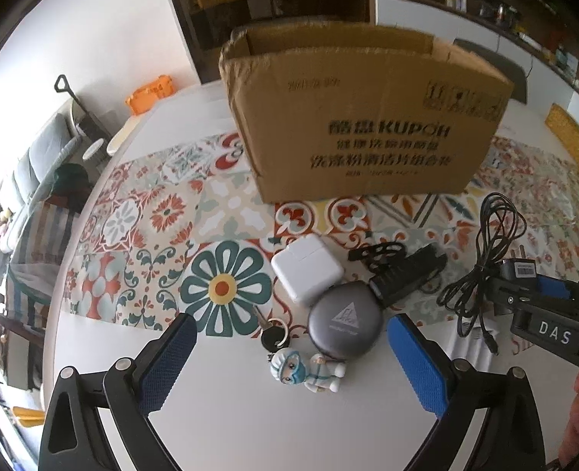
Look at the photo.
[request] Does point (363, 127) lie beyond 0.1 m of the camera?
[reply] yes
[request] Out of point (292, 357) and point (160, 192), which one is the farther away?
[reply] point (160, 192)
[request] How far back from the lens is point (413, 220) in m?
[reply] ~0.210 m
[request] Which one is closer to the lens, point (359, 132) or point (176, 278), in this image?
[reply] point (359, 132)
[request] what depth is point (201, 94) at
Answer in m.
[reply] ~0.459 m
